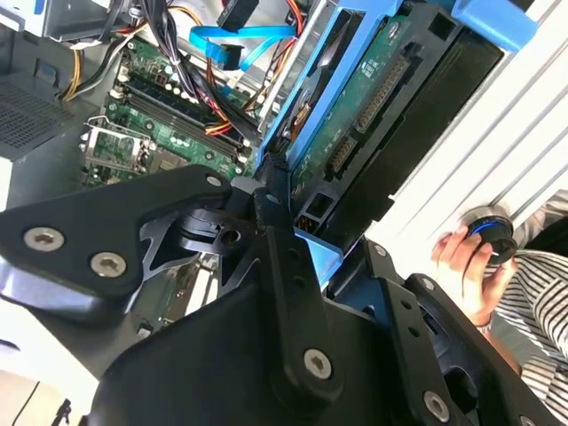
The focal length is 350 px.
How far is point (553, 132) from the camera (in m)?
0.414
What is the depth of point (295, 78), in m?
0.246
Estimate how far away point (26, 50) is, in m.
0.372
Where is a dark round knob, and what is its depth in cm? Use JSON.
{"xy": [488, 232], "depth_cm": 44.6}
